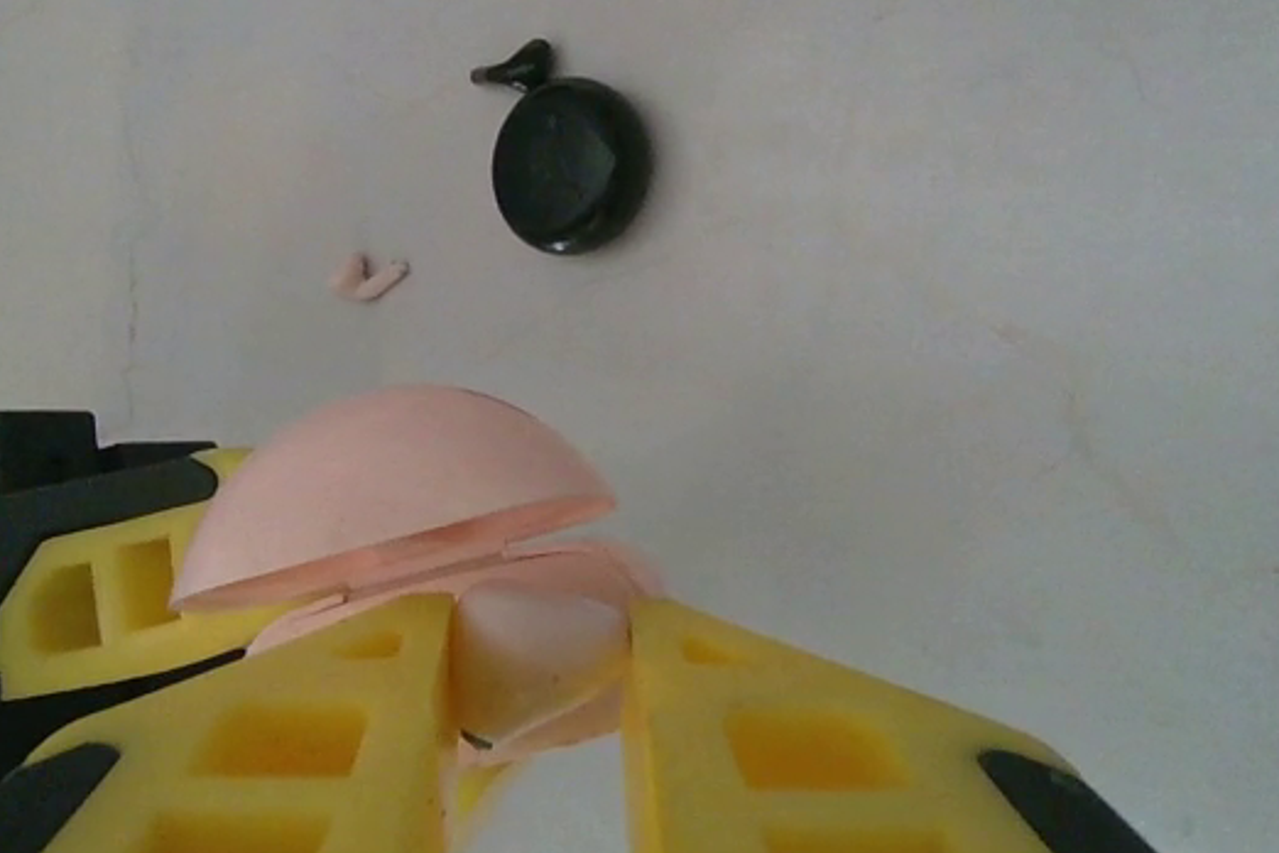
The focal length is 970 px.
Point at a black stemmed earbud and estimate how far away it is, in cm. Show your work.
Location: (518, 69)
Endpoints: (493, 85), (554, 53)
Size in the image = √((554 − 493)² + (85 − 53)²) = 69 px
Real size ≈ 2.1 cm
Distance from the camera = focal length × real size / size in the image = 970 × 2.1 / 69 = 29.5 cm
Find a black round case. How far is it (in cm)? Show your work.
Location: (572, 165)
Endpoints: (494, 159), (648, 129)
Size in the image = √((648 − 494)² + (159 − 129)²) = 157 px
Real size ≈ 4.5 cm
Distance from the camera = focal length × real size / size in the image = 970 × 4.5 / 157 = 27.8 cm
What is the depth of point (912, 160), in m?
0.220
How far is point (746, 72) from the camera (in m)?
0.247
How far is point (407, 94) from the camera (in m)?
0.328
